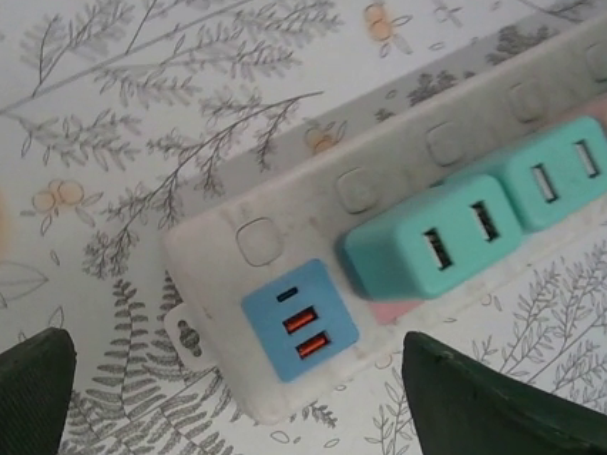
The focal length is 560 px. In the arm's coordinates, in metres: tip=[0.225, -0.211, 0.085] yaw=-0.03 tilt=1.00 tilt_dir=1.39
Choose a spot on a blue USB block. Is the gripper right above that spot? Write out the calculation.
Blue USB block: at (298, 315)
Spot straight below the gripper: (209, 339)
Error right in the image: about 0.032 m
Error up in the image: about 0.008 m
Image right, in the arm's axes = (cos(yaw), sin(yaw)) = (cos(-0.03), sin(-0.03)) = (1.000, -0.030)
Image up, in the arm's axes = (-sin(yaw), cos(yaw)) = (0.030, 1.000)
Move = error right * image right + error up * image up = 0.032 * (1.000, -0.030) + 0.008 * (0.030, 1.000) = (0.032, 0.007) m
Target = tip + move = (0.225, -0.211) + (0.032, 0.007) = (0.257, -0.204) m
Length of the move = sqrt(0.032^2 + 0.007^2) = 0.033 m
Lined up (within 0.02 m)? 0.033 >= 0.02, so no
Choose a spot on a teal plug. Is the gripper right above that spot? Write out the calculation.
Teal plug: at (560, 169)
Spot straight below the gripper: (209, 339)
Error right in the image: about 0.101 m
Error up in the image: about 0.051 m
Image right, in the arm's axes = (cos(yaw), sin(yaw)) = (cos(-0.03), sin(-0.03)) = (1.000, -0.030)
Image up, in the arm's axes = (-sin(yaw), cos(yaw)) = (0.030, 1.000)
Move = error right * image right + error up * image up = 0.101 * (1.000, -0.030) + 0.051 * (0.030, 1.000) = (0.103, 0.048) m
Target = tip + move = (0.225, -0.211) + (0.103, 0.048) = (0.328, -0.163) m
Length of the move = sqrt(0.103^2 + 0.048^2) = 0.114 m
Lined up (within 0.02 m)? 0.114 >= 0.02, so no
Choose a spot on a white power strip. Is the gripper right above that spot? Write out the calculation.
White power strip: at (285, 223)
Spot straight below the gripper: (209, 339)
Error right in the image: about 0.027 m
Error up in the image: about 0.040 m
Image right, in the arm's axes = (cos(yaw), sin(yaw)) = (cos(-0.03), sin(-0.03)) = (1.000, -0.030)
Image up, in the arm's axes = (-sin(yaw), cos(yaw)) = (0.030, 1.000)
Move = error right * image right + error up * image up = 0.027 * (1.000, -0.030) + 0.040 * (0.030, 1.000) = (0.028, 0.039) m
Target = tip + move = (0.225, -0.211) + (0.028, 0.039) = (0.253, -0.172) m
Length of the move = sqrt(0.028^2 + 0.039^2) = 0.048 m
Lined up (within 0.02 m)? 0.048 >= 0.02, so no
